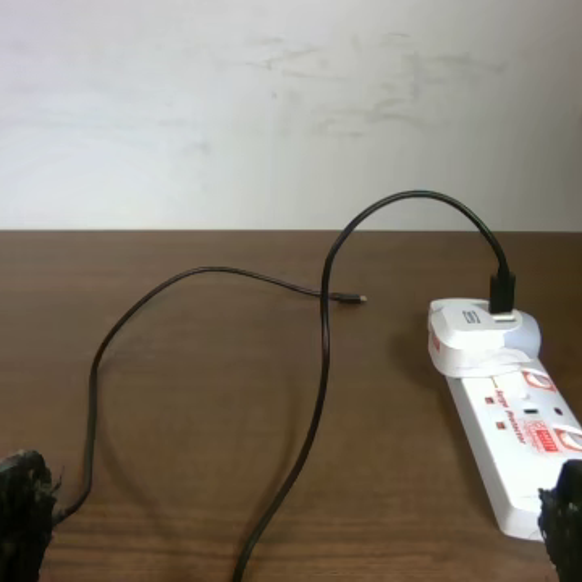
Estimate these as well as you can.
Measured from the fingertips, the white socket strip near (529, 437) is 25.2 cm away.
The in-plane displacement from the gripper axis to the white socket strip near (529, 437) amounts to 12.9 cm right and 13.3 cm down.
